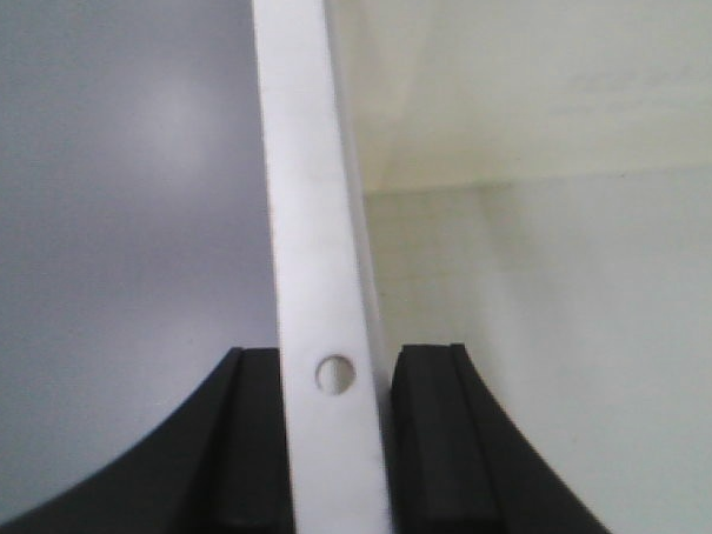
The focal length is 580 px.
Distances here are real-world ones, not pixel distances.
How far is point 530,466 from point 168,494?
0.047 meters

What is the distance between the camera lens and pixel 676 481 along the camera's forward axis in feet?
0.991

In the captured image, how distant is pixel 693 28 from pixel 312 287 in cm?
22.7

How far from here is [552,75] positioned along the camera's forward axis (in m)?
0.249

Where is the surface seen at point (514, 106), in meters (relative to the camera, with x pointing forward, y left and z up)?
(0.277, -0.076, 0.077)

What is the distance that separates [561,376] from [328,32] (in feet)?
0.805

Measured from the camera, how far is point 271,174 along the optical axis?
10.3 cm

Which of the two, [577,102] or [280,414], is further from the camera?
[577,102]

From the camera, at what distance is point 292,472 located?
8.2 cm

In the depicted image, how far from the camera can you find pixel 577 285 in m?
0.328

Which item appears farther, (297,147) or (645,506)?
(645,506)

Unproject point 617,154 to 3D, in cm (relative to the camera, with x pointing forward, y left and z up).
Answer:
(33.4, -14.9, 6.5)

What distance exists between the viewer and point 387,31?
21.3 centimetres

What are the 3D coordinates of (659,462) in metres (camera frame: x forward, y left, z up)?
(0.298, -0.150, -0.097)

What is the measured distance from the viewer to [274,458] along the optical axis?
0.283ft

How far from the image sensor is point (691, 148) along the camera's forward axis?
337mm

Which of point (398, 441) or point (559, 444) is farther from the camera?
point (559, 444)

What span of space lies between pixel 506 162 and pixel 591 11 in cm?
10.9

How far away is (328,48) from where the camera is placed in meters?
0.112

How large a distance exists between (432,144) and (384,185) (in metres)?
0.054

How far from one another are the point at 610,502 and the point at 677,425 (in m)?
0.059
